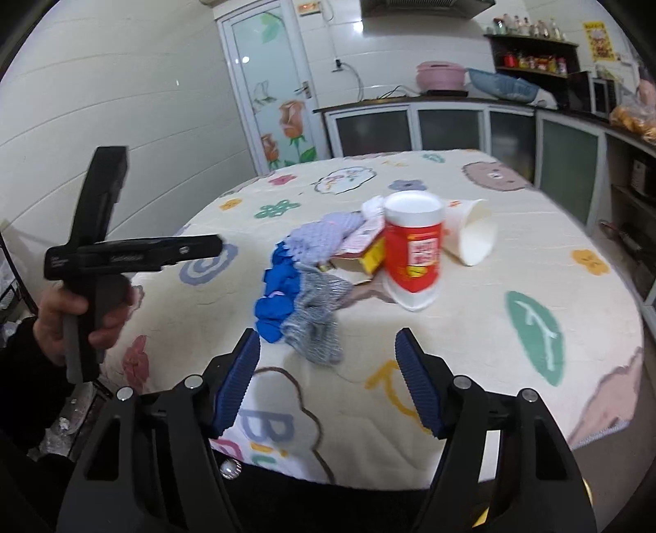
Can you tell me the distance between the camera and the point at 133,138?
2.769ft

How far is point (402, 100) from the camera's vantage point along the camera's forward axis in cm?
114.7

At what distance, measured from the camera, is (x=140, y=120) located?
2.826 ft

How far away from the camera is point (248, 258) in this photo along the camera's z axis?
358mm

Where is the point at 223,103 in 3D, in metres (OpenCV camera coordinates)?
(-0.836, -1.297, 1.576)

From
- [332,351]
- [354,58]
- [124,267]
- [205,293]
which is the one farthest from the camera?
[354,58]

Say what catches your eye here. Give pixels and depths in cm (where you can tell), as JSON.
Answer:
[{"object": "grey mesh scrap", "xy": [316, 311]}, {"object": "tipped white paper cup", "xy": [472, 233], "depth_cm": 25.0}, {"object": "floral glass door", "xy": [279, 89]}]

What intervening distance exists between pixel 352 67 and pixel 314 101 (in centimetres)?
42.6

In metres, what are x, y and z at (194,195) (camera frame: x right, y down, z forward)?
(-0.830, -0.440, 1.366)

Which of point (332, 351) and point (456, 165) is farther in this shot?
point (456, 165)

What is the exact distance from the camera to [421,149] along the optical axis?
1298 millimetres

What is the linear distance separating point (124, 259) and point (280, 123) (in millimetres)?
2160

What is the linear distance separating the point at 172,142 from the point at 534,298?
1.639 metres

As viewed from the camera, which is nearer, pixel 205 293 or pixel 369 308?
pixel 369 308

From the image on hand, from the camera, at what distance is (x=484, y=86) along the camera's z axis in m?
1.056

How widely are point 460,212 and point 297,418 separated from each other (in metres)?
0.244

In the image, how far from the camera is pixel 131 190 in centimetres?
88.3

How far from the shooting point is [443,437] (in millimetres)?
59
